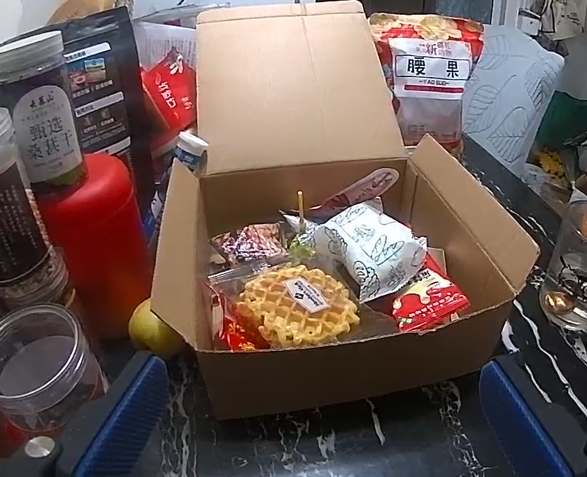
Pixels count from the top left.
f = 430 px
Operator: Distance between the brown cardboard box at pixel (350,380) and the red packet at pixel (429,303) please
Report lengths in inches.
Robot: It's about 3.7 inches.
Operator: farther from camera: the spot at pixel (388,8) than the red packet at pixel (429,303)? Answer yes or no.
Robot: Yes
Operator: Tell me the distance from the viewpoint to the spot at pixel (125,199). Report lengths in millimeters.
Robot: Around 331 millimeters.
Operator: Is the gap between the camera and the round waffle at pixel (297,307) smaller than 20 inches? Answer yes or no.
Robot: Yes
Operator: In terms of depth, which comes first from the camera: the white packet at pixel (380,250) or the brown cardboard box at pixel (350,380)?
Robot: The brown cardboard box, it seems.
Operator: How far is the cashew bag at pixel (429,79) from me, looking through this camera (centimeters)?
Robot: Depth: 54.7 centimeters.
